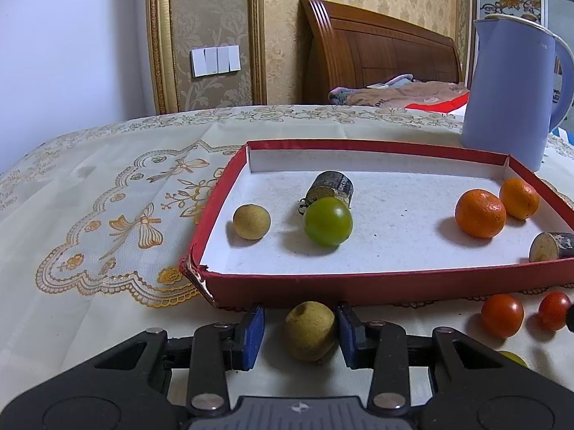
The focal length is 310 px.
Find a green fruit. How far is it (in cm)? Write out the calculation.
Pixel: (328, 219)
Edge pixels: (310, 204), (345, 239)
Apparent span = √((345 - 310)² + (239 - 204)²) = 49 px
Actual span ≈ 3.4 cm
Depth = focal length × actual span / apparent span = 310 × 3.4 / 49 = 21.5 cm
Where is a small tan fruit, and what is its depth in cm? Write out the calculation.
Pixel: (250, 219)
Edge pixels: (233, 222), (270, 222)
Apparent span = 270 - 233 = 37 px
Actual span ≈ 2.7 cm
Depth = focal length × actual span / apparent span = 310 × 2.7 / 37 = 22.6 cm
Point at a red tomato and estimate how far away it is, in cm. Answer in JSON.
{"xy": [503, 312], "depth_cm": 14.4}
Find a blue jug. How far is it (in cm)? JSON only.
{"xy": [510, 115], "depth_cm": 34.7}
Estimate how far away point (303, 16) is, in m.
1.05
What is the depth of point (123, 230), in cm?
24.2
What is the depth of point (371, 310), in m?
0.17
